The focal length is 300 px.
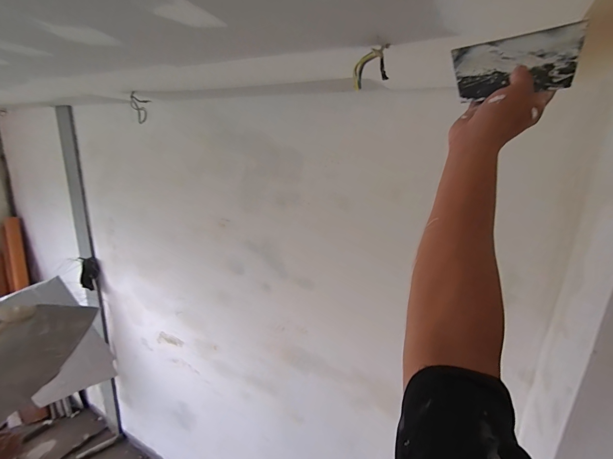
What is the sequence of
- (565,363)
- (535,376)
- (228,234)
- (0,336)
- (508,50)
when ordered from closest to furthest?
1. (0,336)
2. (508,50)
3. (565,363)
4. (535,376)
5. (228,234)

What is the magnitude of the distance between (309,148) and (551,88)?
3.638ft

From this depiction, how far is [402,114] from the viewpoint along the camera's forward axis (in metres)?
1.246

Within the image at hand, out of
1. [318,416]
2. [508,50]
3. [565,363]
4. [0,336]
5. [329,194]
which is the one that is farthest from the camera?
[318,416]

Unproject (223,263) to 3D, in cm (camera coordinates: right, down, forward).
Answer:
(-52.1, 21.3, 190.1)

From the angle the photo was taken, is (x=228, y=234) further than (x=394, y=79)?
Yes

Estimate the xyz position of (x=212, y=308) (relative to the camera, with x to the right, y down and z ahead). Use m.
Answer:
(-0.626, 0.527, 2.023)

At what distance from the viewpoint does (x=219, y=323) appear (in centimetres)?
201.1

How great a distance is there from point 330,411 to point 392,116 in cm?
190.4

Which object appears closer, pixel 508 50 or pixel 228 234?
pixel 508 50

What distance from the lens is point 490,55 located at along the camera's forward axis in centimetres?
41.7

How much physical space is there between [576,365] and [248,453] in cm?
227.9

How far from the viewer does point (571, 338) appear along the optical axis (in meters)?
0.860

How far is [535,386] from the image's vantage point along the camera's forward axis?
3.540 ft

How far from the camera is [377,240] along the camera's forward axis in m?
1.480

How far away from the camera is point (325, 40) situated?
31.06 inches

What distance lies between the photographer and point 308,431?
2.093 meters

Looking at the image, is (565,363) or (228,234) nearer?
(565,363)

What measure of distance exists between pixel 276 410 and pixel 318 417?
0.307m

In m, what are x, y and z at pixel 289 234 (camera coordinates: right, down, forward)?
(-0.088, 0.028, 1.585)

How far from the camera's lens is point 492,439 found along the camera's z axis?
211mm

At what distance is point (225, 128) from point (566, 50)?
4.627 feet

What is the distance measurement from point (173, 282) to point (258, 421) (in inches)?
46.99
